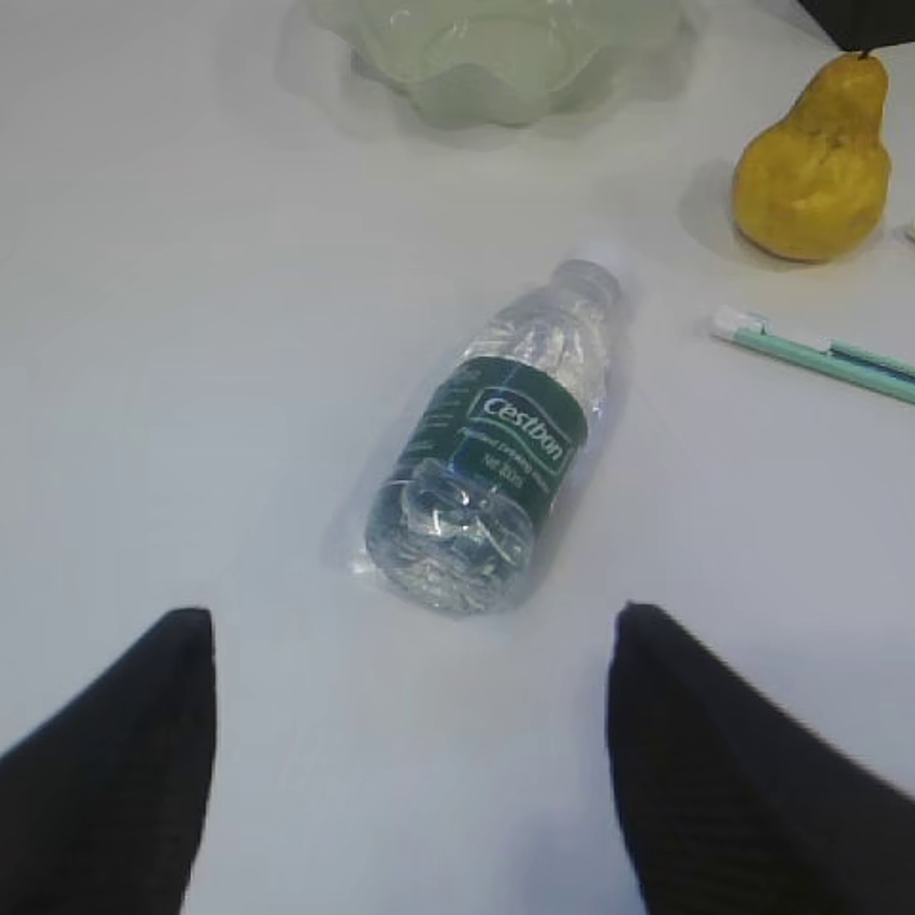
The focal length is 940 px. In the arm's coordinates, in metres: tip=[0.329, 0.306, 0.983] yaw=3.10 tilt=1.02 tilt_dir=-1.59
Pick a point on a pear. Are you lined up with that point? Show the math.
Pear: at (809, 195)
Going straight down, the gripper lands: below the image
Offset right in the image ~ 0.174 m
Offset up in the image ~ 0.291 m
Image right, in the arm's axes = (cos(yaw), sin(yaw)) = (cos(3.10), sin(3.10)) = (-0.999, 0.042)
Image up, in the arm's axes = (-sin(yaw), cos(yaw)) = (-0.042, -0.999)
Move = offset right * image right + offset up * image up = 0.174 * (-0.999, 0.042) + 0.291 * (-0.042, -0.999) = (-0.186, -0.283) m
Goal = tip + move = (0.329, 0.306) + (-0.186, -0.283) = (0.143, 0.023) m
Distance to move = sqrt((-0.186)**2 + (-0.283)**2) = 0.339 m
Lined up (within 0.02 m)? 0.339 >= 0.02, so no
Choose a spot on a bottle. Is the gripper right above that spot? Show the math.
Bottle: at (462, 506)
Going straight down, the gripper lands: below the image
Offset right in the image ~ 0.015 m
Offset up in the image ~ 0.128 m
Image right, in the arm's axes = (cos(yaw), sin(yaw)) = (cos(3.10), sin(3.10)) = (-0.999, 0.042)
Image up, in the arm's axes = (-sin(yaw), cos(yaw)) = (-0.042, -0.999)
Move = offset right * image right + offset up * image up = 0.015 * (-0.999, 0.042) + 0.128 * (-0.042, -0.999) = (-0.020, -0.127) m
Goal = tip + move = (0.329, 0.306) + (-0.020, -0.127) = (0.309, 0.179) m
Distance to move = sqrt((-0.020)**2 + (-0.127)**2) = 0.129 m
Lined up (within 0.02 m)? 0.129 >= 0.02, so no
